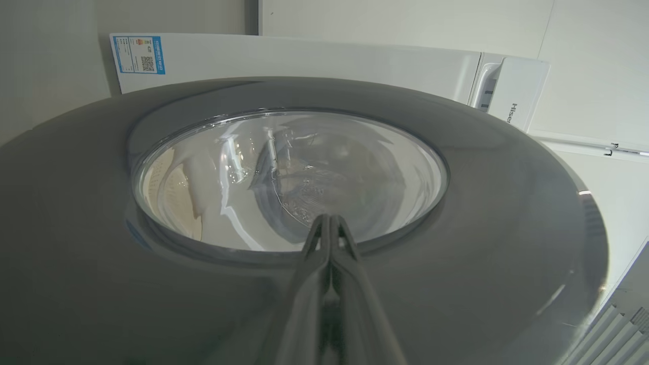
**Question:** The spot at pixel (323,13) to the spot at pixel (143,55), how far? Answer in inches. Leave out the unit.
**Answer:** 29.8

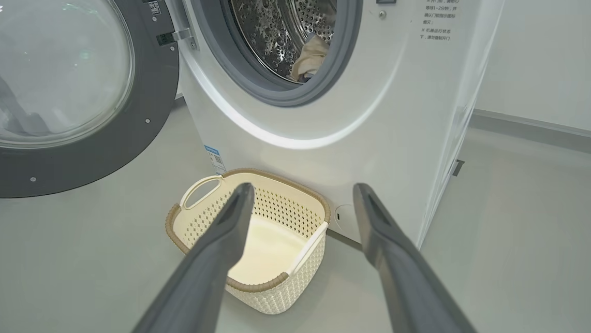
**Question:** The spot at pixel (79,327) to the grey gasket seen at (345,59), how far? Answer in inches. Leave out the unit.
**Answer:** 26.3

